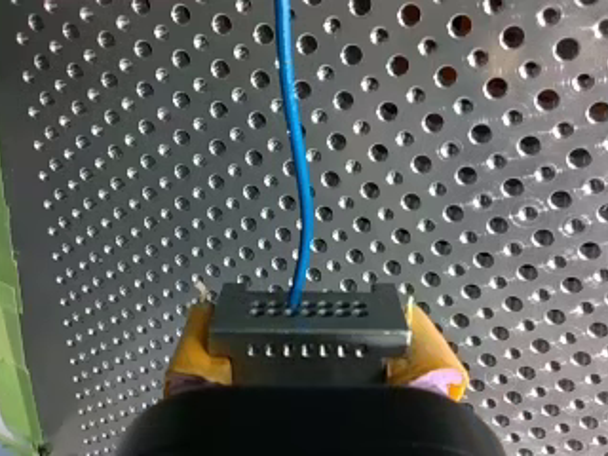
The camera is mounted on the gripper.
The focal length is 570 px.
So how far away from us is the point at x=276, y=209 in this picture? ~0.299 m.
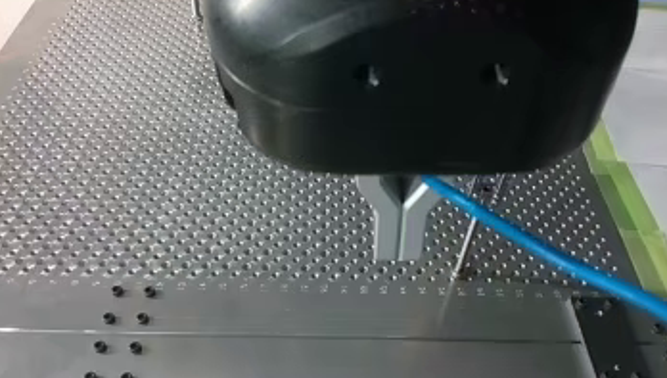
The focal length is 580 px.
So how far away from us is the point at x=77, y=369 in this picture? ~0.504 m.
